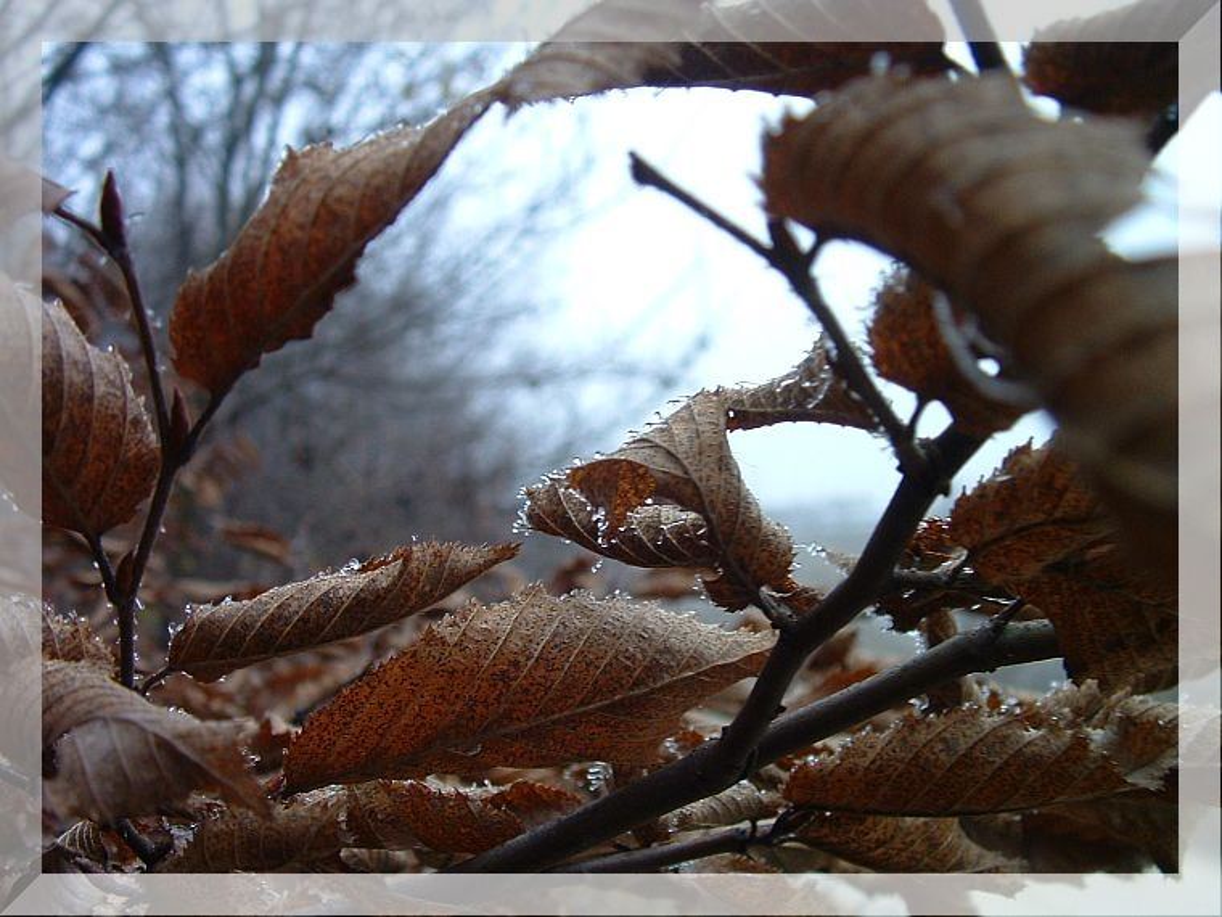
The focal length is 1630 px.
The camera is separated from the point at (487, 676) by 30 centimeters.
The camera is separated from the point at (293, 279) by 27 centimeters.
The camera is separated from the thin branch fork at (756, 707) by 27 centimeters.
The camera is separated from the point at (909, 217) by 20 centimeters.
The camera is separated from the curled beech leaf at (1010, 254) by 19 centimeters.
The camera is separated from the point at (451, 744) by 30 centimeters.
